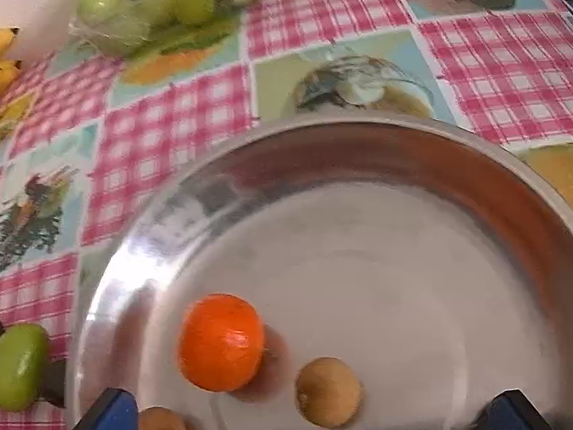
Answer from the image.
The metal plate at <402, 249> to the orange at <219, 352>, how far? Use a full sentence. The 3D distance between the metal plate at <402, 249> and the orange at <219, 352> comes to 3.7 inches.
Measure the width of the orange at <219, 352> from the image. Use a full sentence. A gripper closing on the orange at <219, 352> needs an opening of about 1.3 inches.
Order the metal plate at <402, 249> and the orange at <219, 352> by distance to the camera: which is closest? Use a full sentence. In the depth comparison of the metal plate at <402, 249> and the orange at <219, 352>, the closer one is the orange.
